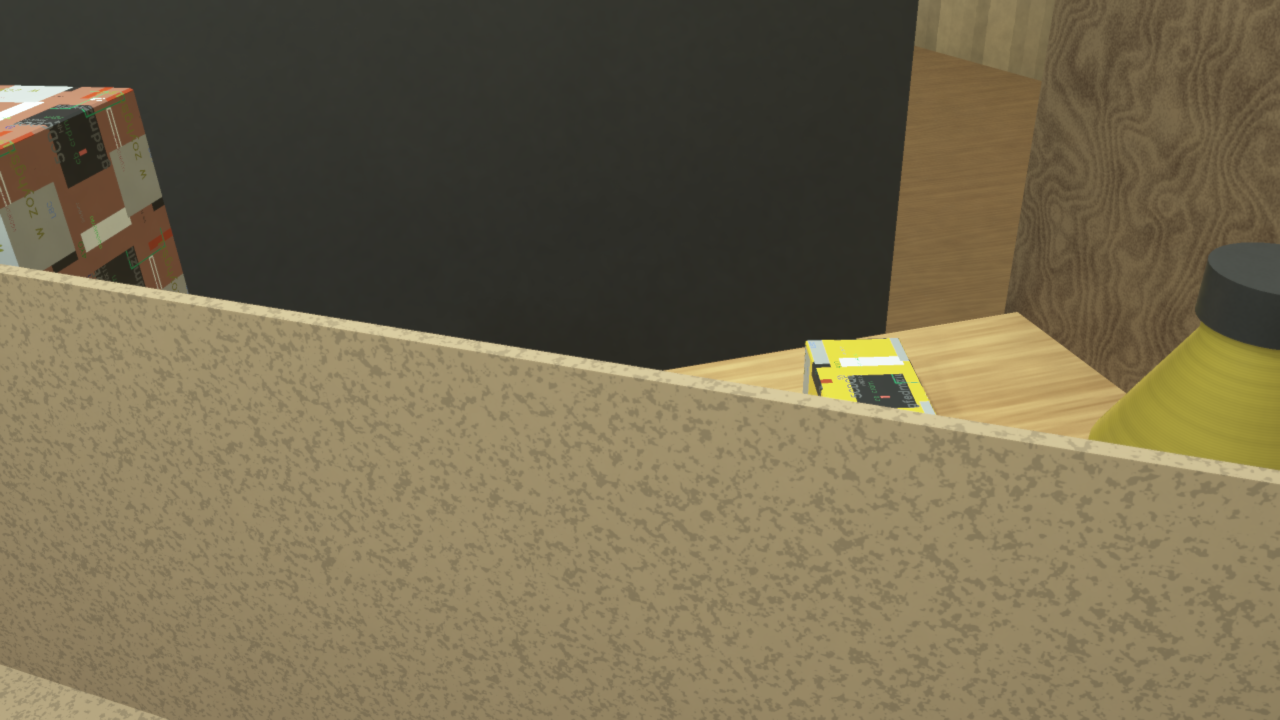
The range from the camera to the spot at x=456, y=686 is 28.7 cm.
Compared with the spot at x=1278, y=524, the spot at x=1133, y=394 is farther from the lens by 8.1 cm.
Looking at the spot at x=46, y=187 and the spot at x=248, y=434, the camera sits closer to the spot at x=248, y=434.
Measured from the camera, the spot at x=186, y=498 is 29.0 cm away.
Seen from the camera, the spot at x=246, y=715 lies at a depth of 33.4 cm.
